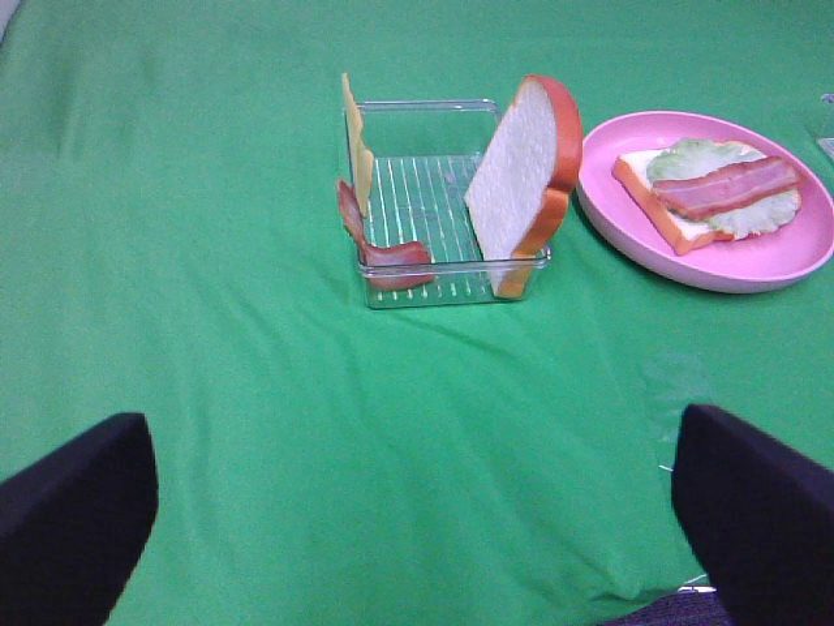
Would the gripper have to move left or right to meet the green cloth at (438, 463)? For the green cloth at (438, 463), it's right.
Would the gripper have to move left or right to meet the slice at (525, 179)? For the slice at (525, 179), it's right.
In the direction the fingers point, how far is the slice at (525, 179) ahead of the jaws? It's 12.8 inches.
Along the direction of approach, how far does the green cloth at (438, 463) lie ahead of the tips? 8.8 inches from the fingertips.
